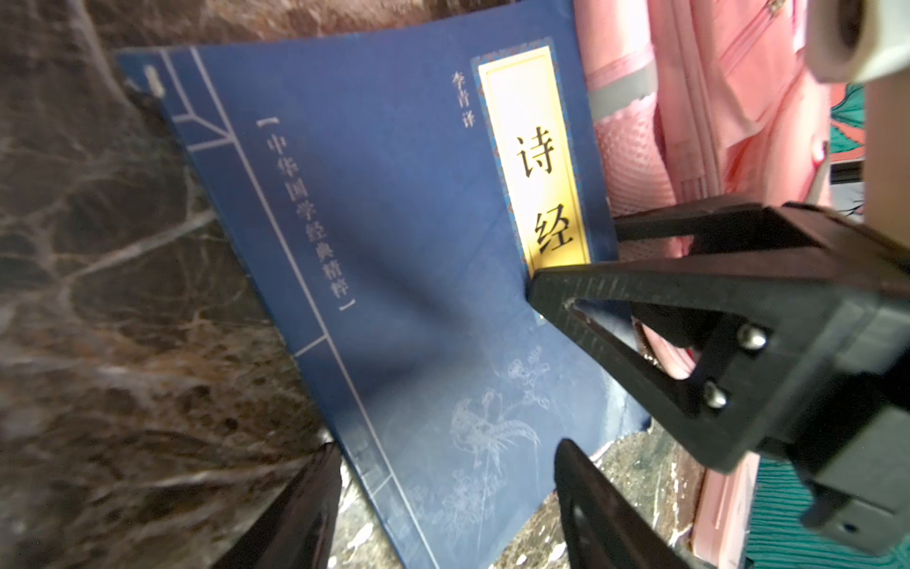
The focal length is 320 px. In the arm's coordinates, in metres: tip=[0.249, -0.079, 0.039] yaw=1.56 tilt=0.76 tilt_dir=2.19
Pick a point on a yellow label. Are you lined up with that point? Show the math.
Yellow label: at (519, 86)
Going straight down, the gripper lands at: (414, 436)
Offset right in the image ~ 0.034 m
Offset up in the image ~ 0.110 m
Image right, in the arm's axes = (cos(yaw), sin(yaw)) = (cos(1.56), sin(1.56)) = (0.011, 1.000)
Image up, in the arm's axes = (-sin(yaw), cos(yaw)) = (-1.000, 0.011)
Move = offset right * image right + offset up * image up = 0.034 * (0.011, 1.000) + 0.110 * (-1.000, 0.011) = (-0.110, 0.035) m
New position = tip + move = (0.249, -0.079) + (-0.110, 0.035) = (0.139, -0.044) m
Distance to move = sqrt((-0.110)**2 + 0.035**2) = 0.115 m
Lined up (within 0.02 m)? 0.115 >= 0.02, so no
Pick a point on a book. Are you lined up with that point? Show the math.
Book: at (396, 157)
Going straight down, the gripper lands at: (414, 436)
Offset right in the image ~ -0.009 m
Offset up in the image ~ 0.082 m
Image right, in the arm's axes = (cos(yaw), sin(yaw)) = (cos(1.56), sin(1.56)) = (0.011, 1.000)
Image up, in the arm's axes = (-sin(yaw), cos(yaw)) = (-1.000, 0.011)
Move = offset right * image right + offset up * image up = -0.009 * (0.011, 1.000) + 0.082 * (-1.000, 0.011) = (-0.082, -0.008) m
New position = tip + move = (0.249, -0.079) + (-0.082, -0.008) = (0.167, -0.087) m
Distance to move = sqrt((-0.082)**2 + (-0.008)**2) = 0.082 m
Lined up (within 0.02 m)? 0.082 >= 0.02, so no
